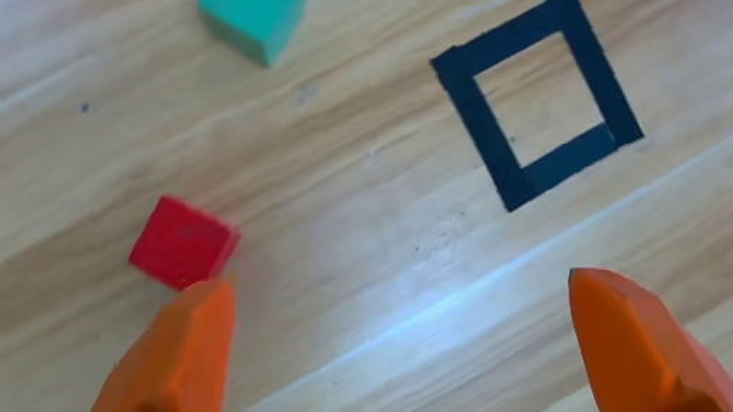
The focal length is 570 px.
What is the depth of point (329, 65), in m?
0.332
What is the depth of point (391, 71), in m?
0.336
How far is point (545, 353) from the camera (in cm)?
35.0
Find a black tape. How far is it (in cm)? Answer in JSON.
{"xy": [562, 15], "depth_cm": 34.7}
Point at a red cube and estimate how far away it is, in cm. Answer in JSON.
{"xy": [186, 244], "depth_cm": 28.4}
